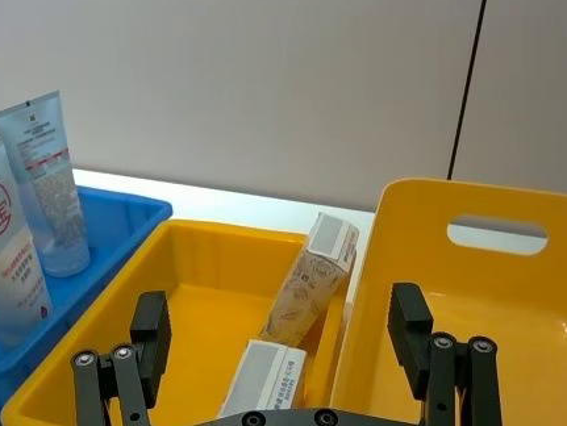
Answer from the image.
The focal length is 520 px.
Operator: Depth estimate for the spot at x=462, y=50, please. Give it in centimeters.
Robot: 48.8
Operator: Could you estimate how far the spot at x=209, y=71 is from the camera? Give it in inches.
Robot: 22.4
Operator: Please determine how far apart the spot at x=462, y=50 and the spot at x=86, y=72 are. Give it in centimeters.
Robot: 41.7
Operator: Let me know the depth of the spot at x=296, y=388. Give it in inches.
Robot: 10.2
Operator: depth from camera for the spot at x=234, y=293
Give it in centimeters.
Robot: 47.4
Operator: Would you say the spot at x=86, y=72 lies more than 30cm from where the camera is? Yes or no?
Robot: Yes
